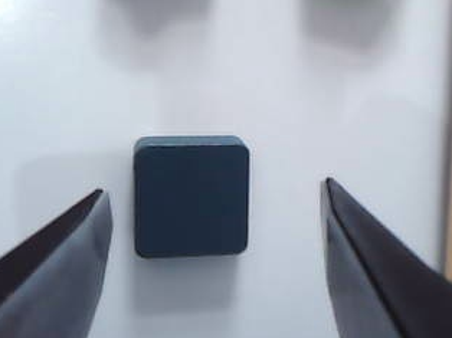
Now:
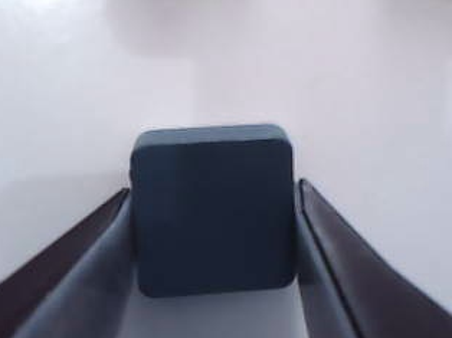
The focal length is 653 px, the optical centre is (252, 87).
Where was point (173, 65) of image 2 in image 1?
[150, 89]
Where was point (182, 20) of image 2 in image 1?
[158, 58]
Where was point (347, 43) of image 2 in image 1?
[275, 79]
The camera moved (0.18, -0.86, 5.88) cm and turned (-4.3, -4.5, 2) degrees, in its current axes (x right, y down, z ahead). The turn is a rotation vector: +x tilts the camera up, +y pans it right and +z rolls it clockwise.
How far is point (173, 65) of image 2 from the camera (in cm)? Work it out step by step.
Match in image 1: (150, 89)
Lens distortion: small
Without the rotation = (150, 89) rotated by (4.3, 4.5, -2) degrees = (201, 43)
Parallax in x = 201 - 173 = 28 px
Pixels from centre = 201 - 252 = -51 px
Depth = (focal length * move right - pixels from centre * move ahead) / parallax = (653 * 0.18 - (-51) * 5.88) / 28 = (117.54 - (-299.88)) / 28 = 417.42 / 28 = 14.9 cm
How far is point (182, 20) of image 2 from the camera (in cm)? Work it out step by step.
Match in image 1: (158, 58)
Lens distortion: small
Without the rotation = (158, 58) rotated by (4.3, 4.5, -2) degrees = (208, 11)
Parallax in x = 208 - 182 = 26 px
Pixels from centre = 208 - 252 = -44 px
Depth = (focal length * move right - pixels from centre * move ahead) / parallax = (653 * 0.18 - (-44) * 5.88) / 26 = (117.54 - (-258.72)) / 26 = 376.26 / 26 = 14.5 cm
